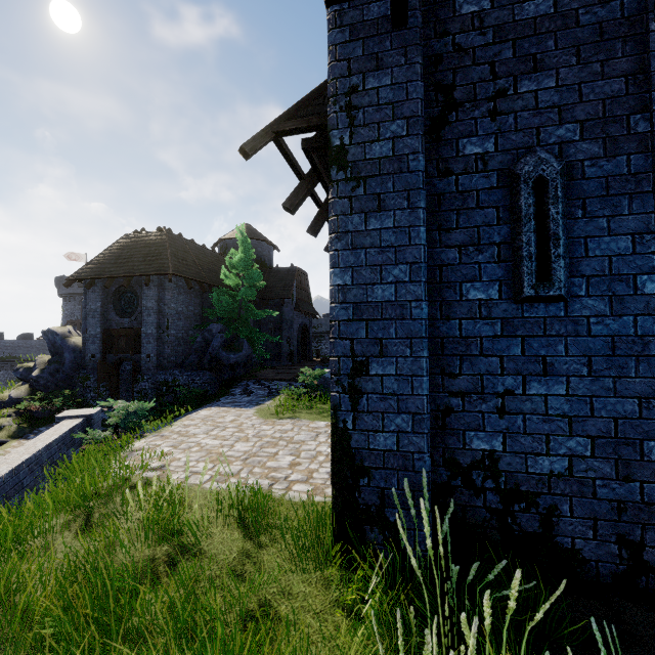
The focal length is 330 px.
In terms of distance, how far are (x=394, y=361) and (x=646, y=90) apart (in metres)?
3.42

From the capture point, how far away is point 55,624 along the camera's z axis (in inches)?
102

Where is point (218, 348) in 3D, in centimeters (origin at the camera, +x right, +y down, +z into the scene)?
(-573, 110, 1720)

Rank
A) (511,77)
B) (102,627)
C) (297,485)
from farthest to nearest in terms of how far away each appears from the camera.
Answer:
(297,485) > (511,77) > (102,627)

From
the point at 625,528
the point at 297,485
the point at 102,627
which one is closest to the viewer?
the point at 102,627

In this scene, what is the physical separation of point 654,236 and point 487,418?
2.23m

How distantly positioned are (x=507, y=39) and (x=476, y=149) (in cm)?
114

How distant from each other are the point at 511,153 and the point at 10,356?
2220 inches

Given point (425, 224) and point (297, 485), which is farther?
point (297, 485)

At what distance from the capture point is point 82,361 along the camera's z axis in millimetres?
19391

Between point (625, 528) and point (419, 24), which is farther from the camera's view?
point (419, 24)

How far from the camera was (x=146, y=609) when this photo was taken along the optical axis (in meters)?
2.78

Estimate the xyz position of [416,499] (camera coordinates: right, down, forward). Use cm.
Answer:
(86, 168, 319)

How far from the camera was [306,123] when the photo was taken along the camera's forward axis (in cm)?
381

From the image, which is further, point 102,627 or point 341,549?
point 341,549

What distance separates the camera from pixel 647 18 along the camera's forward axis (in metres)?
3.04

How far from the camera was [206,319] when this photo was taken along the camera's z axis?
69.6 ft

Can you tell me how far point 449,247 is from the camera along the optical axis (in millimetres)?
3395

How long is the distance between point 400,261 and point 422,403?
1428 mm

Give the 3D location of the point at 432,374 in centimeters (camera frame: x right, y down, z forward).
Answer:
(109, 48, 339)

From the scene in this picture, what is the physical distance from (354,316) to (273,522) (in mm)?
2817

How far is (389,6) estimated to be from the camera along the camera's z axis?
341cm

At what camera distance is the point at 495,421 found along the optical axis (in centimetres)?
324
